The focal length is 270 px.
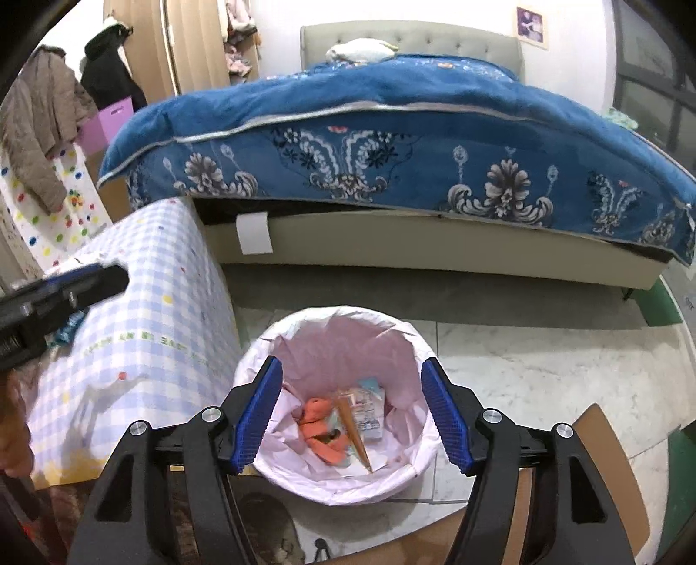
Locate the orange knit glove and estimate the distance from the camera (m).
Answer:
(320, 424), 0.459 m

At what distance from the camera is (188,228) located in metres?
0.43

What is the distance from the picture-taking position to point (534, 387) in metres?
0.53

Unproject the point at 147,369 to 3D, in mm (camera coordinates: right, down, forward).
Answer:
(-188, 68, 188)

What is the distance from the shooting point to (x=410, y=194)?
450mm

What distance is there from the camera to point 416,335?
344 millimetres

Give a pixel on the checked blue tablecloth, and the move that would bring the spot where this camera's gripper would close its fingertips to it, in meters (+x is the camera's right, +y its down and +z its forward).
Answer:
(144,313), offset (-0.227, -0.017, 0.099)

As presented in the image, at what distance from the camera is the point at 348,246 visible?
1.980ft

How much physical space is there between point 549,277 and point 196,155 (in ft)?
2.93

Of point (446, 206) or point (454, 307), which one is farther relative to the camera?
point (454, 307)

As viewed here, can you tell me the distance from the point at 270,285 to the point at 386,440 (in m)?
0.58

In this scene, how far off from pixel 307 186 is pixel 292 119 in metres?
0.14

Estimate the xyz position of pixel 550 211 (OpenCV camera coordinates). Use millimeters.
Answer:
(396, -169, 407)

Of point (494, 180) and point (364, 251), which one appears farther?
point (364, 251)

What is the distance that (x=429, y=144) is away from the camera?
371mm

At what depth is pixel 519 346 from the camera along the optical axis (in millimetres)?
612

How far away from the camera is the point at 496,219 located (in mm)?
460

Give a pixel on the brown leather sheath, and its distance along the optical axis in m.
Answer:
[355, 428], 0.453 m

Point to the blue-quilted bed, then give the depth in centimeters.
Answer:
[392,143], 38.2 centimeters

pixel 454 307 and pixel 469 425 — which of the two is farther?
pixel 454 307

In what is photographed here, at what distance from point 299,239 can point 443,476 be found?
0.60 metres

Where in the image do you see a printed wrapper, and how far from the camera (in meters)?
[368, 411], 0.465 meters
